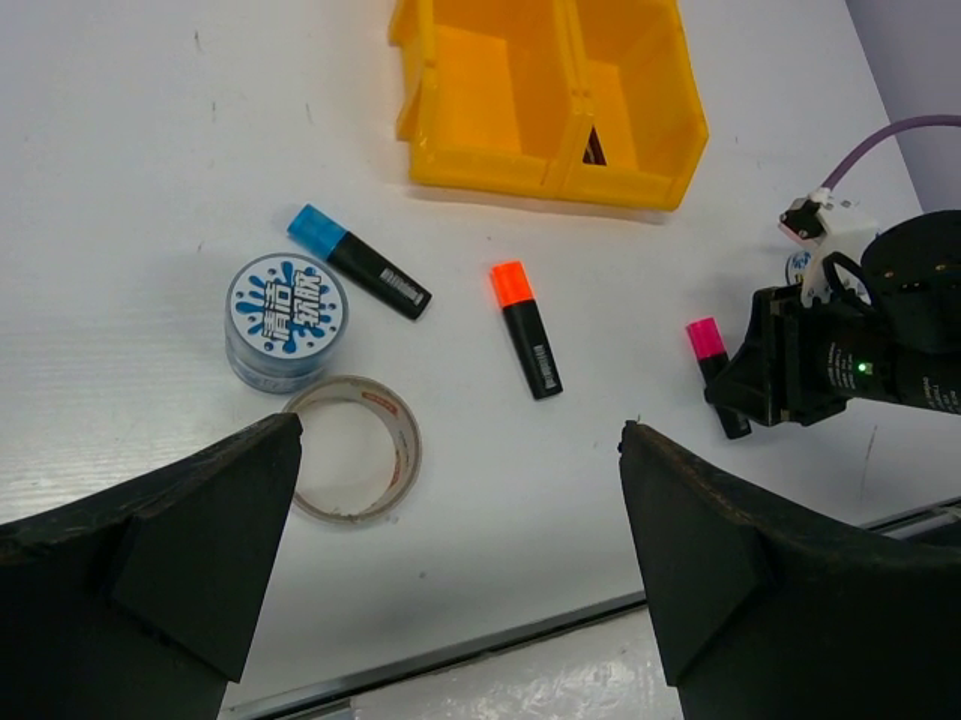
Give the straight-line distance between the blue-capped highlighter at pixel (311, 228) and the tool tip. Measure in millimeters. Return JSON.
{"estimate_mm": 282}
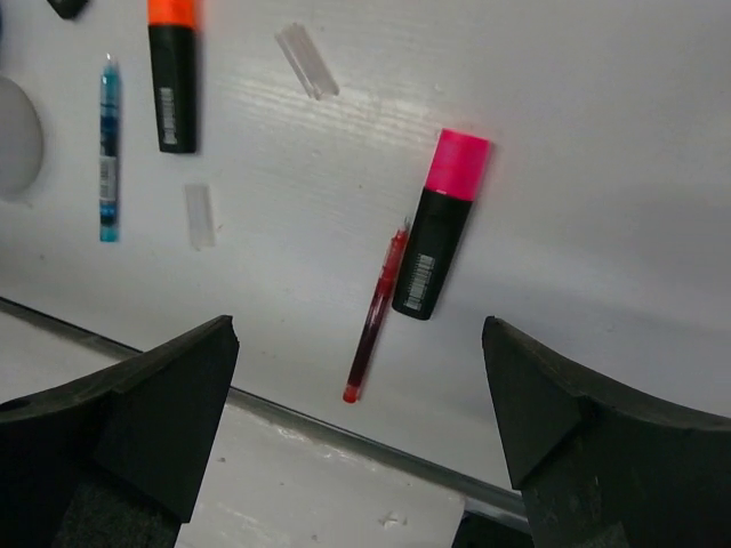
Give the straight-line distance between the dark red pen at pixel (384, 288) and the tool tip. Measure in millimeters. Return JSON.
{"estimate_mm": 118}
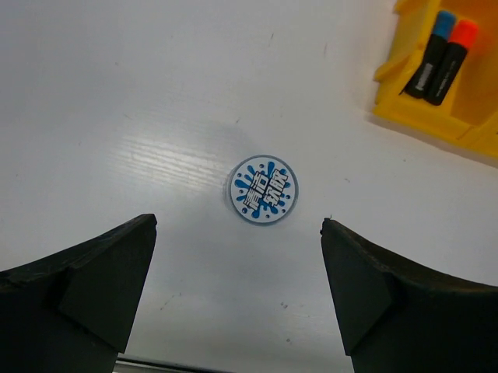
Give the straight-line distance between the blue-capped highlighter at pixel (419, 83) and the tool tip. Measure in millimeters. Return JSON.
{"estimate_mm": 319}
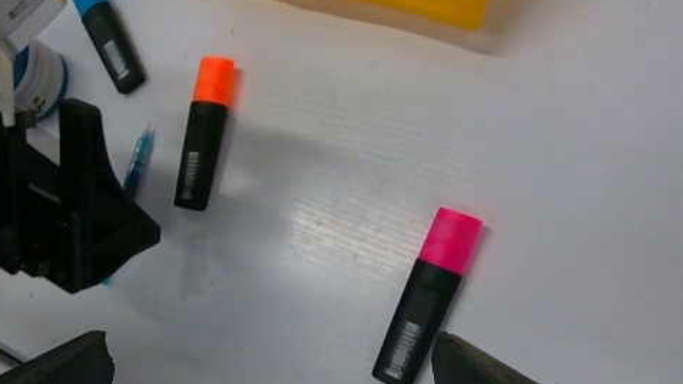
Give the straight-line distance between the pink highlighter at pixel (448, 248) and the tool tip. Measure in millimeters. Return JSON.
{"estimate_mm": 188}
